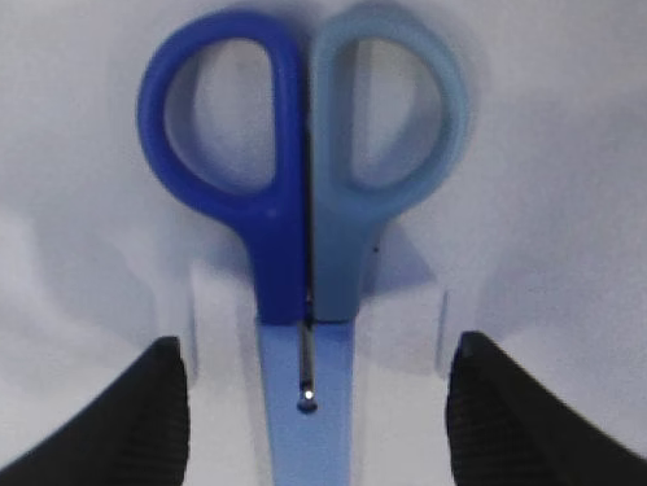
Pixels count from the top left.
> What's the distance from my viewpoint to the blue scissors located at 304,217?
108 mm
> Where along the depth axis is the spot at 387,68, counting from the camera?
102 mm
> Tell me the distance between the blue scissors located at 304,217 and the spot at 287,114.
18 mm
> What distance separates the spot at 287,114 from the camera?
100 mm
> Taking the spot at 266,105 as the reference, how far behind it is the spot at 314,428 in depth?
24 mm
